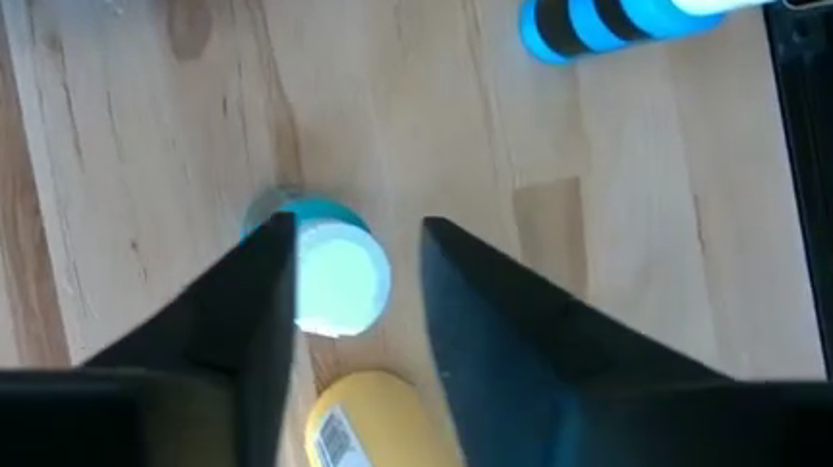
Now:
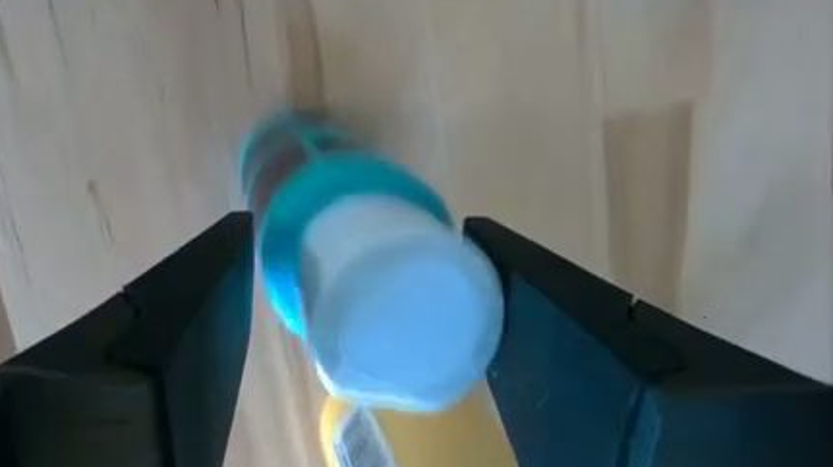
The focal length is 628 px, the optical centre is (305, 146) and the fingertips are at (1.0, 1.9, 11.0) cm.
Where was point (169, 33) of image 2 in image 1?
[191, 132]
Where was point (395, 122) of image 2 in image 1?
[354, 192]
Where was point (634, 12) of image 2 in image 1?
[526, 111]
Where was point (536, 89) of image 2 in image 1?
[459, 168]
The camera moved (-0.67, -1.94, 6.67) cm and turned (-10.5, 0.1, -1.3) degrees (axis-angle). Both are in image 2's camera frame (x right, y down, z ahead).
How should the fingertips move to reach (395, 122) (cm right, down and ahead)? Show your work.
Match in image 1: (354, 192)
Lens distortion: small
With the camera's turn undone = (354, 192) rotated by (10.5, -0.1, 1.3) degrees = (353, 78)
Parallax in y = 78 - 122 = -44 px
Pixels from centre = 78 - 146 = -68 px
Depth = (focal length * move down - pixels from centre * move ahead) / parallax = (628 * (-1.94) - (-68) * 6.67) / (-44) = (-1218.32 - (-453.56)) / (-44) = -764.76 / (-44) = 17.4 cm
Right of the camera = (x - centre x) * depth / focal length = (395 - 305) * 17.4 / 628 = 2.5 cm
Down from the camera = (y - centre y) * depth / focal length = (122 - 146) * 17.4 / 628 = -0.7 cm
From the fingertips = (right, down, depth) - fingertips = (2.5, -0.7, 17.4) - (1.0, 1.9, 11.0) = (1.5, -2.6, 6.4) cm
Would closing now pinch that exact spot? no
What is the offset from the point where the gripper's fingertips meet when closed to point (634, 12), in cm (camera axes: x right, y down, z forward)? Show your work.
Match in image 1: (526, 111)
Lens distortion: small
With the camera's turn undone = (526, 111) rotated by (10.5, -0.1, 1.3) degrees = (533, -2)
Parallax in x = 533 - 634 = -101 px
Pixels from centre = 533 - 305 = 228 px
Depth = (focal length * move right - pixels from centre * move ahead) / parallax = (628 * (-0.67) - 228 * 6.67) / (-101) = (-420.76 - 1520.76) / (-101) = -1941.52 / (-101) = 19.2 cm
Right of the camera = (x - centre x) * depth / focal length = (634 - 305) * 19.2 / 628 = 10.1 cm
Down from the camera = (y - centre y) * depth / focal length = (12 - 146) * 19.2 / 628 = -4.1 cm
From the fingertips = (right, down, depth) - fingertips = (10.1, -4.1, 19.2) - (1.0, 1.9, 11.0) = (9.1, -6.0, 8.2) cm
Would closing now pinch that exact spot? no
